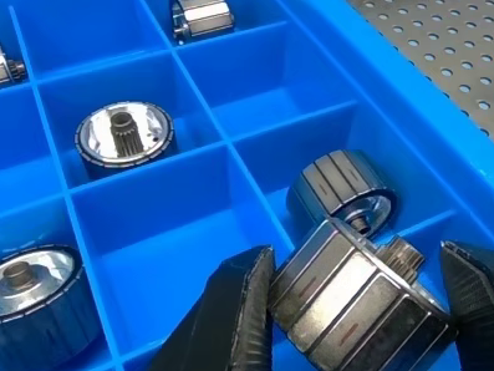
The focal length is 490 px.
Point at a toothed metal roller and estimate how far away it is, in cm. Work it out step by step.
Location: (342, 186)
Edges: (299, 227), (381, 173)
Span in pixels = √((381 − 299)² + (227 − 173)²) = 98 px
True span ≈ 3.2 cm
Distance = focal length × true span ÷ span in pixels = 490 × 3.2 ÷ 98 = 16.0 cm
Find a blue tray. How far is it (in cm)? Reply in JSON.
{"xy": [50, 18], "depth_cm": 19.3}
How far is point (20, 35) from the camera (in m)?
0.179
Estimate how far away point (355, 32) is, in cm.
17.0
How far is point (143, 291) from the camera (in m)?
0.167
